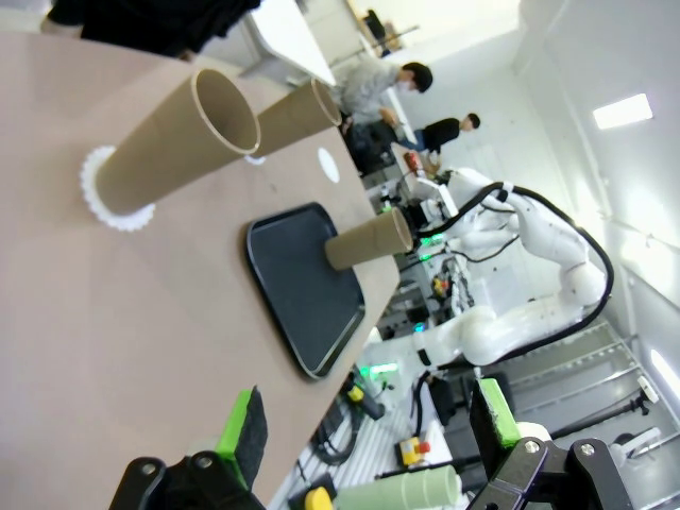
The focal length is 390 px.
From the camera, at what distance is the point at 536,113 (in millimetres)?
4464

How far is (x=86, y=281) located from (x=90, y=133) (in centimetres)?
16.4

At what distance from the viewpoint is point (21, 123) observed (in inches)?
10.08

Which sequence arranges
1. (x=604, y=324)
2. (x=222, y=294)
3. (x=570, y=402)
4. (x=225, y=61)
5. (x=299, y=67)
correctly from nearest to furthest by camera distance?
(x=222, y=294)
(x=299, y=67)
(x=225, y=61)
(x=570, y=402)
(x=604, y=324)

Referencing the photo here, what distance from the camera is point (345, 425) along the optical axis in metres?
0.89

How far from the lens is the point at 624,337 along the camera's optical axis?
11.815 feet

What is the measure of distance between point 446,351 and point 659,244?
2823 mm

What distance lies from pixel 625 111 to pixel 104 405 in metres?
3.45

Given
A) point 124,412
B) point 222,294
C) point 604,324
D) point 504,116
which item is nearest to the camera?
point 124,412

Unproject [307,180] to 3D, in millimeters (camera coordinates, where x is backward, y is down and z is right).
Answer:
(-823, -175, -69)

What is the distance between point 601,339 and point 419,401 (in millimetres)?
3981

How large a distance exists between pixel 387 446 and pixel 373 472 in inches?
5.46

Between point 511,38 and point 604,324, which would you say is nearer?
point 511,38

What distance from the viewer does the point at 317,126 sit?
1.905 feet

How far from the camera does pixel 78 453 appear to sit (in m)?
0.23

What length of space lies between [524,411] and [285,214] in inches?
158.74

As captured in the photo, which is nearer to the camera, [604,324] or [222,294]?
[222,294]

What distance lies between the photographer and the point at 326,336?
658 millimetres

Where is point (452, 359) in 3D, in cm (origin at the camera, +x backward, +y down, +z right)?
(-105.0, 28.0, 32.0)

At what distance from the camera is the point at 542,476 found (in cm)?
7.7

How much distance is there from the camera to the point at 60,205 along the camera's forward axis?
285mm

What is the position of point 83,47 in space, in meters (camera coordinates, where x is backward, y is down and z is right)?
(-0.342, -0.259, -0.310)

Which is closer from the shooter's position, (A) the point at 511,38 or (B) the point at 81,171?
(B) the point at 81,171
